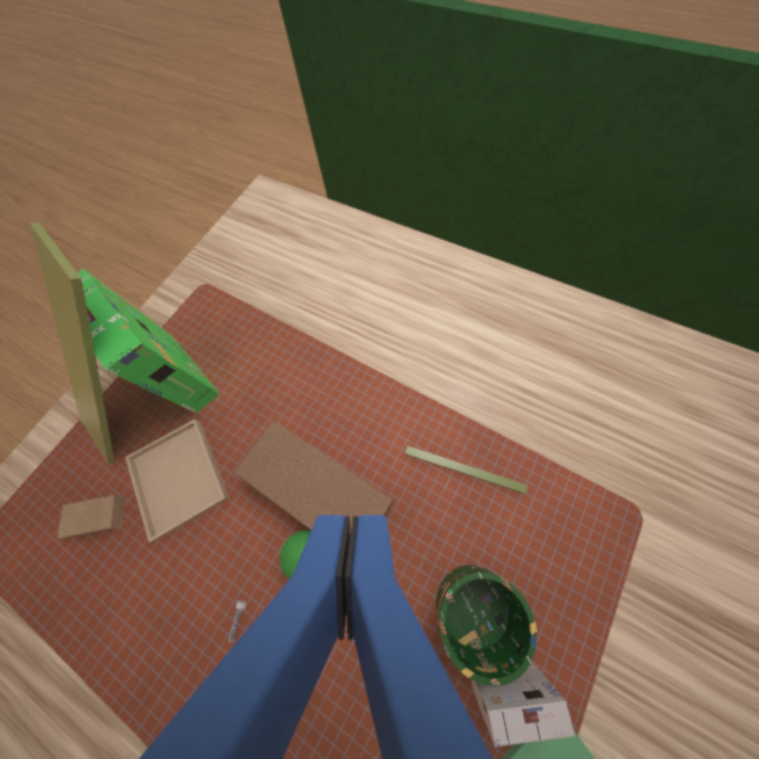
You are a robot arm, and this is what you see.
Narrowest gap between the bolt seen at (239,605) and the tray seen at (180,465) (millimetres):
91
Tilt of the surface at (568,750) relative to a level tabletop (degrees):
0
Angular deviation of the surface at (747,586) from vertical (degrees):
90
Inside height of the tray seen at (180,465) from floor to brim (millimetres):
8
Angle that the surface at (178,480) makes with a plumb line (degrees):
90
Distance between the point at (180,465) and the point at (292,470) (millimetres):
141
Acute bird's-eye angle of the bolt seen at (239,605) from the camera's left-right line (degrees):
79
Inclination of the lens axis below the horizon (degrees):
68
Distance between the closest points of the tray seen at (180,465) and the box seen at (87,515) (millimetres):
17
